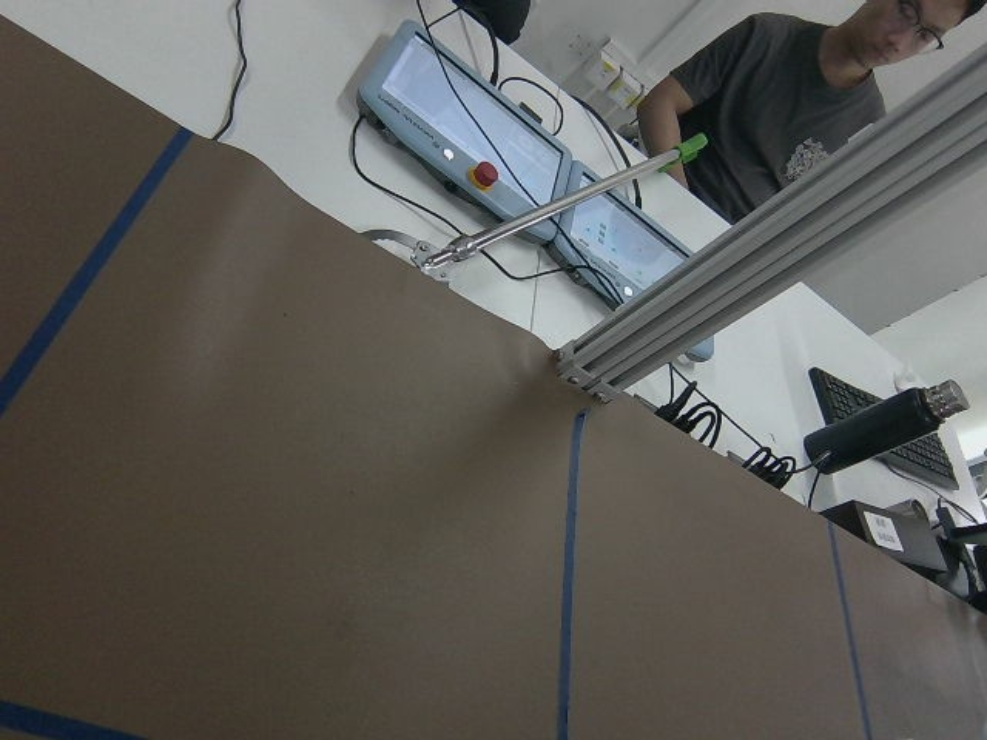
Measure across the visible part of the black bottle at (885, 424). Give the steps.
True span ~ 6.4 cm
Endpoints: (876, 405), (895, 445)
Span in the image = sqrt((895 - 876)**2 + (445 - 405)**2) = 44 px
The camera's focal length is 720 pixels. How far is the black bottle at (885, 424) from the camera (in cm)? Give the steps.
Depth = focal length * true span / span in the image = 720 * 6.4 / 44 = 104.7 cm
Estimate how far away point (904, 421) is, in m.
1.025
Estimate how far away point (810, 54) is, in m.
1.549
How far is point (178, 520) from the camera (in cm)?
40.5
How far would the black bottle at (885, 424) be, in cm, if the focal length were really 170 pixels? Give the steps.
Depth = focal length * true span / span in the image = 170 * 6.4 / 44 = 24.7 cm
